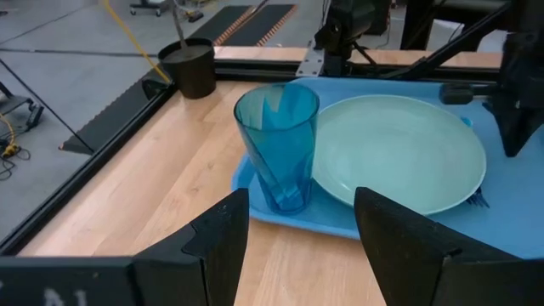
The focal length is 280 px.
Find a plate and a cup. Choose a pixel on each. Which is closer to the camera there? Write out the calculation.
Plate: at (399, 148), depth ≈ 42.8 cm
Cup: at (276, 109), depth ≈ 32.8 cm
Compare the depths: 32.8 < 42.8
Answer: cup
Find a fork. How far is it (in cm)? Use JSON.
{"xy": [477, 200], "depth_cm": 35.2}
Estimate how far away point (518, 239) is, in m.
0.311
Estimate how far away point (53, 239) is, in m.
0.394
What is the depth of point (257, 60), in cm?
67.8
